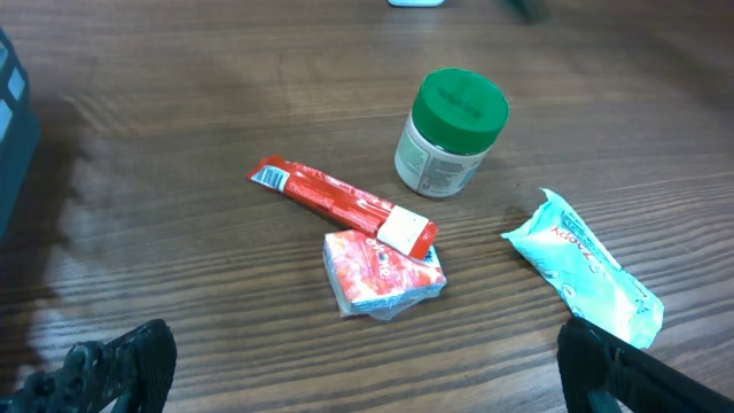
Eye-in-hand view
(1) Camera view: the red-and-white packet at (x=385, y=221) left or right of the gripper?
Solution: right
(2) Would the gripper still be short of the green-lidded jar at (x=460, y=113) after advancing 8 centimetres in the direction it points? (Y/N)
Solution: Y
(3) how far till the fingertips are even with the red-and-white packet at (x=385, y=221)
I need it in centimetres. Number only.
Solution: 15.1
(4) Estimate how far the pale teal pouch at (x=602, y=293) sits to the left or right of the gripper tips. I need it in centimetres. Number only. Positive means left.
Solution: -17.2
